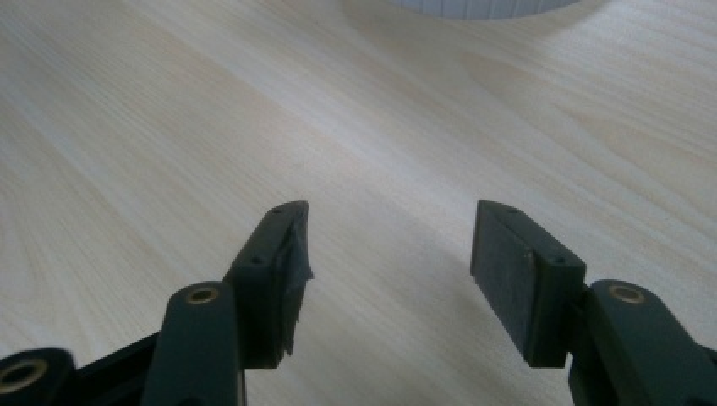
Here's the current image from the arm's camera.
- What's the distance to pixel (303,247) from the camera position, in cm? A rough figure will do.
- Maybe 10 cm.
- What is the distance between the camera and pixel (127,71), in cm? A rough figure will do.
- The camera is 18 cm from pixel (127,71).
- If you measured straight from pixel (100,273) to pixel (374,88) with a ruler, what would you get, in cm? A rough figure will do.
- About 14 cm.
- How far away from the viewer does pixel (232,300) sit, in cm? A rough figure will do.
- Estimated at 6 cm.
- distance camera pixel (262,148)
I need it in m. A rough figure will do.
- It's 0.16 m away.
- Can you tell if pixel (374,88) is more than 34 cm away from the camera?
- No
